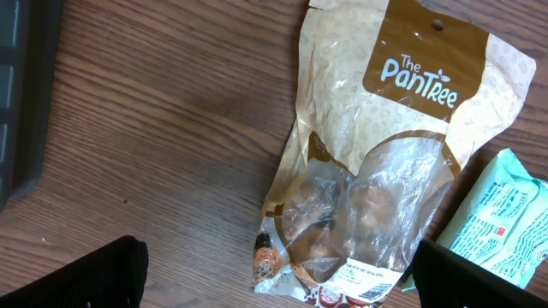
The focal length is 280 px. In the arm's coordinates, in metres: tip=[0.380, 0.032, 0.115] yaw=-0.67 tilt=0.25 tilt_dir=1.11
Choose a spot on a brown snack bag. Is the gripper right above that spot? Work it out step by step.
Brown snack bag: at (413, 80)
Spot straight below the gripper: (281, 168)
Offset right in the picture ≈ 0.076 m
Offset up in the picture ≈ 0.062 m
Picture right, in the arm's axes = (cos(yaw), sin(yaw)) = (cos(-0.67), sin(-0.67)) = (0.784, -0.621)
Picture up, in the arm's axes = (-sin(yaw), cos(yaw)) = (0.621, 0.784)
Move = offset right × picture right + offset up × picture up = 0.076 × (0.784, -0.621) + 0.062 × (0.621, 0.784) = (0.098, 0.001) m
Goal = tip + move = (0.380, 0.032) + (0.098, 0.001) = (0.478, 0.033) m
Distance to move = √(0.098² + 0.001²) = 0.098 m
Lined up (within 0.02 m)? 0.098 ≥ 0.02, so no
